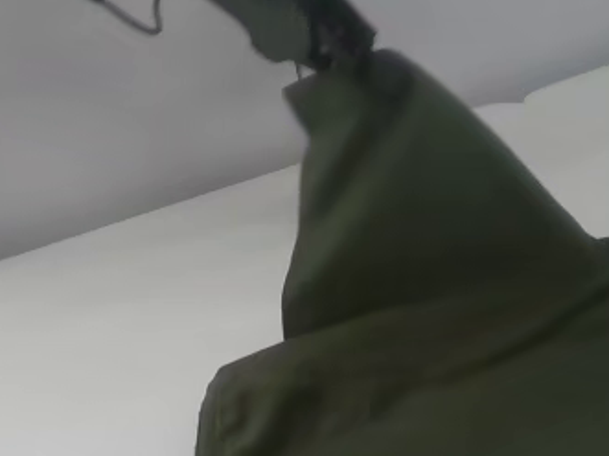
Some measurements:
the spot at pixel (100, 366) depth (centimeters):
61
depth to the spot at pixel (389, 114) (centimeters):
59
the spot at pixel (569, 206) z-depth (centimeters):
68
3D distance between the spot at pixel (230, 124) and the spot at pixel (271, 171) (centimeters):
5
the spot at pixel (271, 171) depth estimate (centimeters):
88
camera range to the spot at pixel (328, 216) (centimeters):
59
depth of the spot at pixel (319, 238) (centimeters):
59
